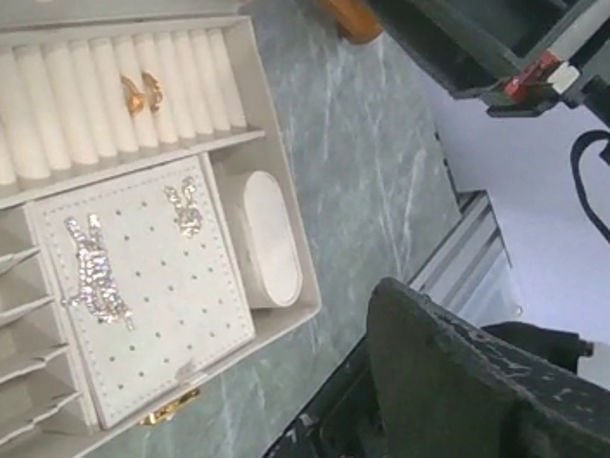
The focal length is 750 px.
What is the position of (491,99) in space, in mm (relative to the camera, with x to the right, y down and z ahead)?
(66, -47, 282)

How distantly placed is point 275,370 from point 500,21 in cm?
32.5

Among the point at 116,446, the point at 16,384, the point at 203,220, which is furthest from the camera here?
the point at 116,446

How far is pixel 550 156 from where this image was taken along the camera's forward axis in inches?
30.74

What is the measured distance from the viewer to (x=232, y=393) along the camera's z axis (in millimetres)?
477

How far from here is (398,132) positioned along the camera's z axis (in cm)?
69.4

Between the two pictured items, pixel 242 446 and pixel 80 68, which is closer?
pixel 80 68

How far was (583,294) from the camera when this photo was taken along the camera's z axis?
0.827m

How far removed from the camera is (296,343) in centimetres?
53.6

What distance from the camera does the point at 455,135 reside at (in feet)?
2.669

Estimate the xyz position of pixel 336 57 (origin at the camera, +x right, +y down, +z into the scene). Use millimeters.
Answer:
(24, -141, 620)

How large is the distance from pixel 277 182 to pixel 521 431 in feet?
1.055

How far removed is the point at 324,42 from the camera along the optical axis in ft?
1.997

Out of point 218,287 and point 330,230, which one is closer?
point 218,287

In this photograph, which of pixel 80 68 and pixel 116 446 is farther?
pixel 116 446

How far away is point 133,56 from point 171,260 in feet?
0.323

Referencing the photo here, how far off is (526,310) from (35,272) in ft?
2.253

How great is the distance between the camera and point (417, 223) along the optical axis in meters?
0.703

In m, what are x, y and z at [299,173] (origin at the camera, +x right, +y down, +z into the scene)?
(-0.006, -0.042, 0.563)

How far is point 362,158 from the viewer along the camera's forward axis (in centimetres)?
63.7

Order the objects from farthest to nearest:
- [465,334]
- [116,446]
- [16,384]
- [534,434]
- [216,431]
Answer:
[216,431] → [116,446] → [16,384] → [465,334] → [534,434]

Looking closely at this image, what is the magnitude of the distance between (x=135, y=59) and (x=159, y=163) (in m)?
0.052
